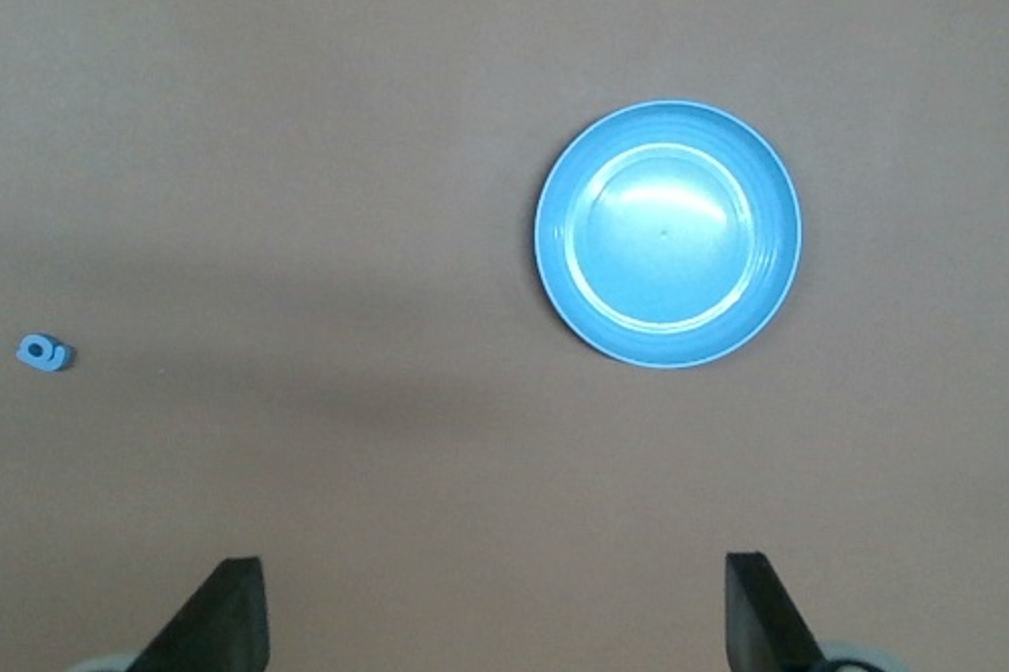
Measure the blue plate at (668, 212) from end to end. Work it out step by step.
Real span ≈ 19.5 cm
Endpoints: (667, 101), (667, 366)
Span in pixels = 366 - 101 = 265 px
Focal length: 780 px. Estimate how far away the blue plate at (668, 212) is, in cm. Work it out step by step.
Depth = focal length * real span / span in pixels = 780 * 19.5 / 265 = 57.4 cm
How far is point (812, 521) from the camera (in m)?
0.622
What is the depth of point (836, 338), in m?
0.610
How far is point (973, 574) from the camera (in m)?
0.631
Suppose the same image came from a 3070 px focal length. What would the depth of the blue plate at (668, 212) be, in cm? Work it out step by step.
Depth = focal length * real span / span in pixels = 3070 * 19.5 / 265 = 225.9 cm
